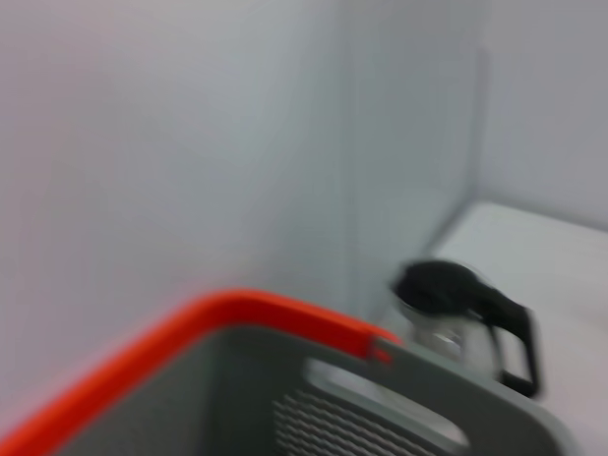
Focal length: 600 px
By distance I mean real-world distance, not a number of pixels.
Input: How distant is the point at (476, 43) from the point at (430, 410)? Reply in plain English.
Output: The actual distance between the point at (430, 410) and the point at (476, 43) is close to 538 mm.
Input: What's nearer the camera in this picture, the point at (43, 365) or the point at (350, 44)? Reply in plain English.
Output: Between the point at (43, 365) and the point at (350, 44), the one more in the foreground is the point at (43, 365).
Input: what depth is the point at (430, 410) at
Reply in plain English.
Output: The camera sees the point at (430, 410) at a depth of 372 mm.
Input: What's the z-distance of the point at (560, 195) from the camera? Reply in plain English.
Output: Looking through the camera, the point at (560, 195) is about 827 mm away.
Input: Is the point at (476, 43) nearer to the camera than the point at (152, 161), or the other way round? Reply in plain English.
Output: Of the point at (152, 161) and the point at (476, 43), nearest the camera position is the point at (152, 161).
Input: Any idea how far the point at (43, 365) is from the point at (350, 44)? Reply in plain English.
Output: A string stretched from the point at (43, 365) to the point at (350, 44) would measure 336 mm.
